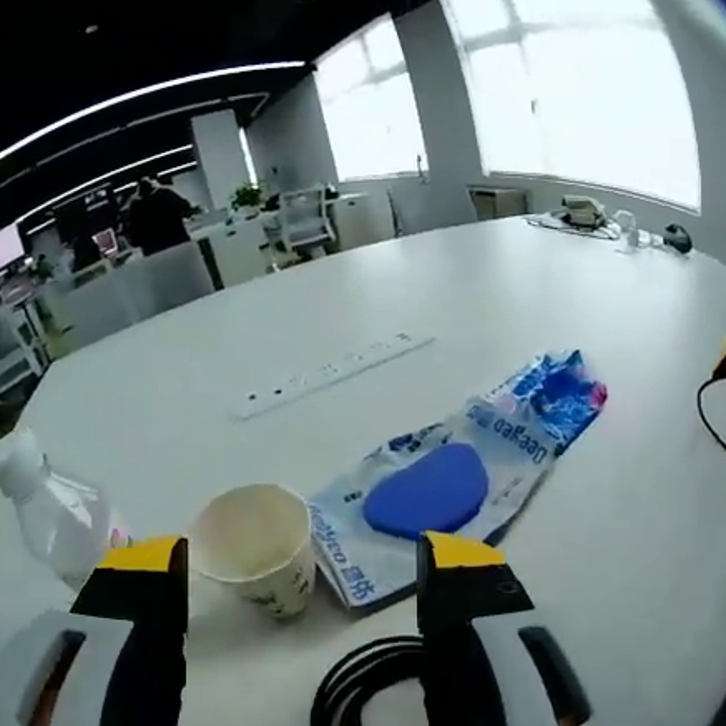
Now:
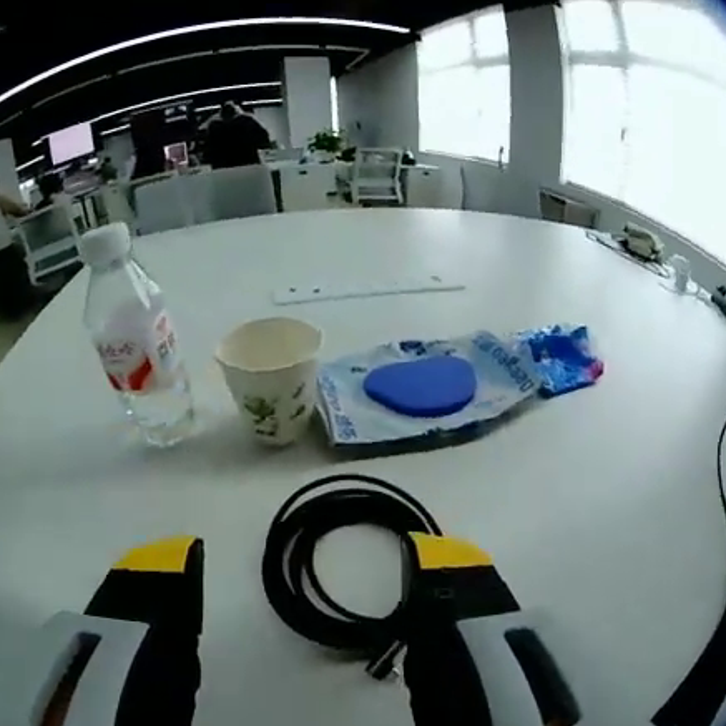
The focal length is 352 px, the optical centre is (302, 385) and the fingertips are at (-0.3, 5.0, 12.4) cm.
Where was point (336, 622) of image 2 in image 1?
out of view
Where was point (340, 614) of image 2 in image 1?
out of view
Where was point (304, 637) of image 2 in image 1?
out of view
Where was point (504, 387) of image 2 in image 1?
[516, 465]
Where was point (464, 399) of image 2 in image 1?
[478, 498]
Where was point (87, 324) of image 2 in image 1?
[32, 550]
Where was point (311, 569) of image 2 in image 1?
out of view
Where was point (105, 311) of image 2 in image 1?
[43, 541]
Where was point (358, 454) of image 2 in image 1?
[379, 607]
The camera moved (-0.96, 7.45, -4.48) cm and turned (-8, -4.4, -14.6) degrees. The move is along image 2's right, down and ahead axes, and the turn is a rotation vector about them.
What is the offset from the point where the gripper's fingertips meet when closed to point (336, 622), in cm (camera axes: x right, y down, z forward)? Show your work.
Same point in image 1: out of view, so can't triangulate
Depth by eye ≈ 15.0 cm
Right of the camera ≈ 1.7 cm
Down from the camera ≈ 12.2 cm
Offset = (right, down, depth) - fingertips = (1.7, 12.2, 15.0) - (-0.3, 5.0, 12.4) = (2.0, 7.2, 2.6) cm
Between the fingers? no
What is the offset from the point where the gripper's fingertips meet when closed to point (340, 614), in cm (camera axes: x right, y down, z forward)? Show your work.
Same point in image 1: out of view, so can't triangulate
Depth by eye ≈ 16.1 cm
Right of the camera ≈ 2.0 cm
Down from the camera ≈ 12.5 cm
Offset = (right, down, depth) - fingertips = (2.0, 12.5, 16.1) - (-0.3, 5.0, 12.4) = (2.3, 7.5, 3.7) cm
Between the fingers? no
